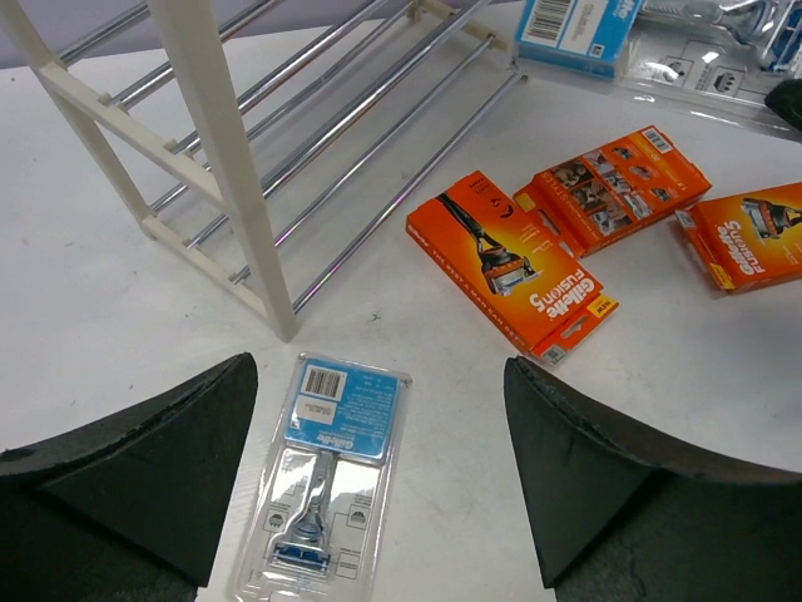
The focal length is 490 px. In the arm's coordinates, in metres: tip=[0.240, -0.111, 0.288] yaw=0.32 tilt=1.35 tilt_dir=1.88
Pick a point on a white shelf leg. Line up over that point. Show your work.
White shelf leg: at (188, 25)
Where the gripper would land: (366, 481)
Gap right in the image ≈ -0.074 m
Gap up in the image ≈ 0.112 m
Image right, in the arm's axes = (cos(yaw), sin(yaw)) = (cos(0.32), sin(0.32)) = (0.949, 0.315)
Image up, in the arm's axes = (-sin(yaw), cos(yaw)) = (-0.315, 0.949)
Move = gap right × image right + gap up × image up = -0.074 × (0.949, 0.315) + 0.112 × (-0.315, 0.949) = (-0.106, 0.083) m
Target = tip + move = (0.240, -0.111) + (-0.106, 0.083) = (0.134, -0.028) m
Length of the move = √((-0.106)² + 0.083²) = 0.135 m
Lined up before the move (within 0.02 m)? 0.135 ≥ 0.02, so no
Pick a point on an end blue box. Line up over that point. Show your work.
End blue box: at (572, 34)
Where the gripper would land: (366, 481)
Gap right in the image ≈ 0.112 m
Gap up in the image ≈ 0.237 m
Image right, in the arm's axes = (cos(yaw), sin(yaw)) = (cos(0.32), sin(0.32)) = (0.949, 0.315)
Image up, in the arm's axes = (-sin(yaw), cos(yaw)) = (-0.315, 0.949)
Move = gap right × image right + gap up × image up = 0.112 × (0.949, 0.315) + 0.237 × (-0.315, 0.949) = (0.032, 0.260) m
Target = tip + move = (0.240, -0.111) + (0.032, 0.260) = (0.272, 0.149) m
Length of the move = √(0.032² + 0.260²) = 0.262 m
Lined up before the move (within 0.02 m)? 0.262 ≥ 0.02, so no
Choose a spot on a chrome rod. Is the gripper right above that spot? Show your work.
Chrome rod: at (355, 243)
Where the gripper would land: (366, 481)
Gap right in the image ≈ -0.023 m
Gap up in the image ≈ 0.221 m
Image right, in the arm's axes = (cos(yaw), sin(yaw)) = (cos(0.32), sin(0.32)) = (0.949, 0.315)
Image up, in the arm's axes = (-sin(yaw), cos(yaw)) = (-0.315, 0.949)
Move = gap right × image right + gap up × image up = -0.023 × (0.949, 0.315) + 0.221 × (-0.315, 0.949) = (-0.091, 0.202) m
Target = tip + move = (0.240, -0.111) + (-0.091, 0.202) = (0.149, 0.091) m
Length of the move = √((-0.091)² + 0.202²) = 0.222 m
Lined up (within 0.02 m)? 0.222 ≥ 0.02, so no
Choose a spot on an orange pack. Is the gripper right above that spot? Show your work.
Orange pack: at (505, 260)
Where the gripper would land: (366, 481)
Gap right in the image ≈ 0.121 m
Gap up in the image ≈ 0.199 m
Image right, in the arm's axes = (cos(yaw), sin(yaw)) = (cos(0.32), sin(0.32)) = (0.949, 0.315)
Image up, in the arm's axes = (-sin(yaw), cos(yaw)) = (-0.315, 0.949)
Move = gap right × image right + gap up × image up = 0.121 × (0.949, 0.315) + 0.199 × (-0.315, 0.949) = (0.052, 0.227) m
Target = tip + move = (0.240, -0.111) + (0.052, 0.227) = (0.292, 0.116) m
Length of the move = √(0.052² + 0.227²) = 0.233 m
Lined up (within 0.02 m)? 0.233 ≥ 0.02, so no
